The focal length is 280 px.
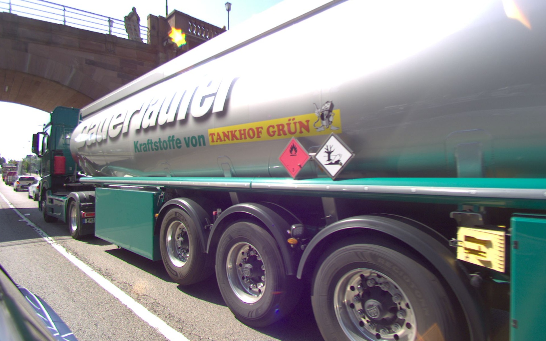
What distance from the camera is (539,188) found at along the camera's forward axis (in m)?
1.40

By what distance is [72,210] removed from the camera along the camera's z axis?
6.95 m

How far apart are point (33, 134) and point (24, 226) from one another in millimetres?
3040

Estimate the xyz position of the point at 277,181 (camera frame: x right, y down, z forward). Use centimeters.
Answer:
(8, 10, 258)

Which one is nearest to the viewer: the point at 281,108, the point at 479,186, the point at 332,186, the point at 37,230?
the point at 479,186

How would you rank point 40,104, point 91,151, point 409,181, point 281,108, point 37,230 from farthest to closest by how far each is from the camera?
point 40,104 → point 37,230 → point 91,151 → point 281,108 → point 409,181

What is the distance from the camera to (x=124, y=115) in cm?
534

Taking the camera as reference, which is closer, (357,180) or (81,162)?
(357,180)

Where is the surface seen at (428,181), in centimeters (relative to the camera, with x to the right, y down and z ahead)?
(99, 7, 175)

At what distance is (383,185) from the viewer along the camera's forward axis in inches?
75.5

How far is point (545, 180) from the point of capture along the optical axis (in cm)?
142

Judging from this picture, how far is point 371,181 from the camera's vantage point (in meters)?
1.97

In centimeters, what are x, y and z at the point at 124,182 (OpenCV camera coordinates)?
(-254, 23, 498)

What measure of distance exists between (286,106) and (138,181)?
317cm

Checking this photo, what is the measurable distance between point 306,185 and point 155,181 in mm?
2700

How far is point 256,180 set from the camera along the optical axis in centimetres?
279

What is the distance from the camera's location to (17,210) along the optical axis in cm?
1328

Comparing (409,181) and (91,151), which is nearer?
(409,181)

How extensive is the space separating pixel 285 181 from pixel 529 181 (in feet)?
5.16

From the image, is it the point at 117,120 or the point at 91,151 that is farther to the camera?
the point at 91,151

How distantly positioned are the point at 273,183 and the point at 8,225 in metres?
10.7

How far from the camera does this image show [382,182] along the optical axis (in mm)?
1911

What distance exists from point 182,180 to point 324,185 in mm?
2037
